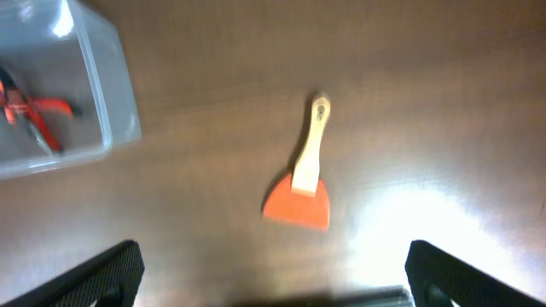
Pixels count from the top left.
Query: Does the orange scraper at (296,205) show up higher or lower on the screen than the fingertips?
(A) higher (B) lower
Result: A
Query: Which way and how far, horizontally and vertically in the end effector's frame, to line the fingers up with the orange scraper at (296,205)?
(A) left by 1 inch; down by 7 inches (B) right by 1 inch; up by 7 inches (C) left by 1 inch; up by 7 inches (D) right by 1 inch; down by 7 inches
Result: D
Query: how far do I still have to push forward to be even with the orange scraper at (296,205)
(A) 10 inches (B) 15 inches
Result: A
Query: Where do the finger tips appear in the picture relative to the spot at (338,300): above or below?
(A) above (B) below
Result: A
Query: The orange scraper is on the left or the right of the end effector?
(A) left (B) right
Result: B
